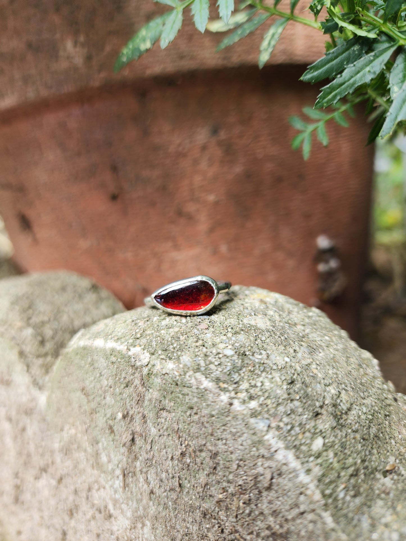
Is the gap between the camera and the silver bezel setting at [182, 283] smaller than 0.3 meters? Yes
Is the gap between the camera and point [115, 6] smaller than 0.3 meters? Yes
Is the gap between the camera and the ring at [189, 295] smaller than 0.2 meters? Yes
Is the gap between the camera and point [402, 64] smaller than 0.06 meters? No
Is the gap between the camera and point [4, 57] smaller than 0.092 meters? No
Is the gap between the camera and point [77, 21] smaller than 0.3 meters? Yes
